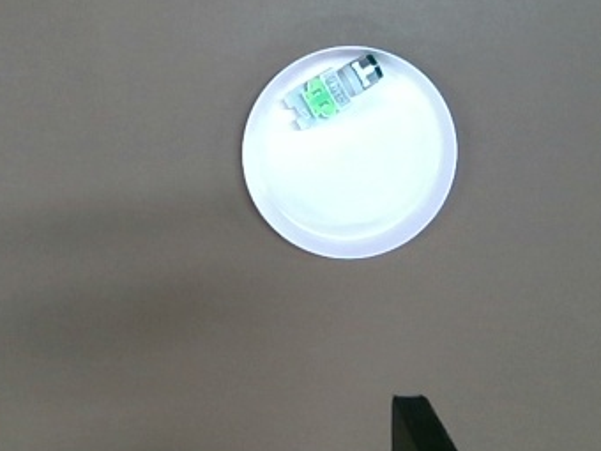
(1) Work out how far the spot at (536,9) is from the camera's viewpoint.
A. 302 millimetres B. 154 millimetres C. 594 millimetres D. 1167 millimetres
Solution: C. 594 millimetres
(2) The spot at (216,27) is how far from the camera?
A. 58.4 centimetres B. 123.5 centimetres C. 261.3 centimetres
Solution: A. 58.4 centimetres
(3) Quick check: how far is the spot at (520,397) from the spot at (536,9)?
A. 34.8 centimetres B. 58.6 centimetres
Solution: A. 34.8 centimetres
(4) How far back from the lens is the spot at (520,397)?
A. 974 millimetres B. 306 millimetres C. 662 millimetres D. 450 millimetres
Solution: C. 662 millimetres
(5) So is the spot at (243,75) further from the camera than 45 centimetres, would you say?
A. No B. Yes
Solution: B. Yes
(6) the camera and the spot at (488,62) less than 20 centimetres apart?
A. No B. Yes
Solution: A. No
